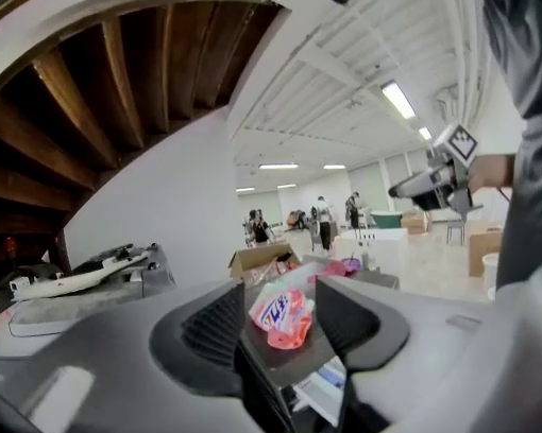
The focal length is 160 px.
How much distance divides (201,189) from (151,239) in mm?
646

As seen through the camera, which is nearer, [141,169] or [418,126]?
[141,169]

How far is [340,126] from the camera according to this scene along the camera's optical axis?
2.668 m

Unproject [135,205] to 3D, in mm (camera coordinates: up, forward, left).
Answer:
(72, 1154, 1167)

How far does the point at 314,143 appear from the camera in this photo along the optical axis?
3.395m

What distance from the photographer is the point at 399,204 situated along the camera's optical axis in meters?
4.320

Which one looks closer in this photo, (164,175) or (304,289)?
(304,289)

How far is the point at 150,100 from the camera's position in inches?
30.74

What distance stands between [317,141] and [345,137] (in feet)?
2.266

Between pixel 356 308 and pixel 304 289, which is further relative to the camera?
pixel 304 289

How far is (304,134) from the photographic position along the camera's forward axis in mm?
2871

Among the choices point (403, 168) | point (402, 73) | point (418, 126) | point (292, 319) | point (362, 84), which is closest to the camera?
point (292, 319)

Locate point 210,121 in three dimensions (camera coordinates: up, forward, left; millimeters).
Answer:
(1031, 1524, 671)

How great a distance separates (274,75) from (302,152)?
2.834 meters

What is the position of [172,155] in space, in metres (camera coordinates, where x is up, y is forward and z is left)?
(0.560, 1.320, 0.937)

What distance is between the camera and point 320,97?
176.8 cm

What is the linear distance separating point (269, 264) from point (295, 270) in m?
0.471

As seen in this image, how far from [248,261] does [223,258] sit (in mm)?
449

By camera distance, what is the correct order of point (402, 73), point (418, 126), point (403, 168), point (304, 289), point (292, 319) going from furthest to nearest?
point (403, 168) → point (418, 126) → point (402, 73) → point (304, 289) → point (292, 319)

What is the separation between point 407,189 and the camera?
0.741 ft

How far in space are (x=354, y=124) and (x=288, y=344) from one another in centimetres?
346.4

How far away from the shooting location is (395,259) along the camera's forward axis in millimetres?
2420

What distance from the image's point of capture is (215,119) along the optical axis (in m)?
1.552
